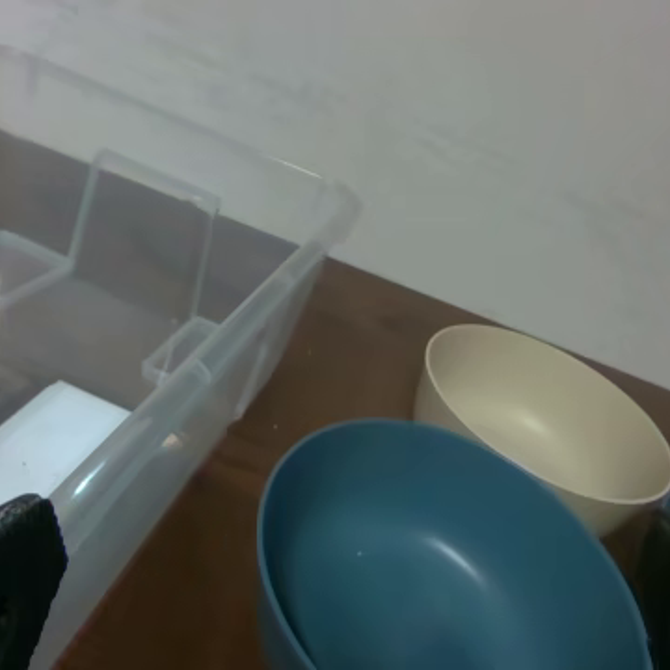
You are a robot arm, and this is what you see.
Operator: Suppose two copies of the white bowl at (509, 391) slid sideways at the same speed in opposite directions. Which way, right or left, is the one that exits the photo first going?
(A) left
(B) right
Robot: (B)
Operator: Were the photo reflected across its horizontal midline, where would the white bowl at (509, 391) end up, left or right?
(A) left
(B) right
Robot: (B)
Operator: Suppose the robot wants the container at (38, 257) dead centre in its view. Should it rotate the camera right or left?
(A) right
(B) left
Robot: (B)
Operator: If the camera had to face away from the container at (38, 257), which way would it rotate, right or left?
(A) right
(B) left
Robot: (A)
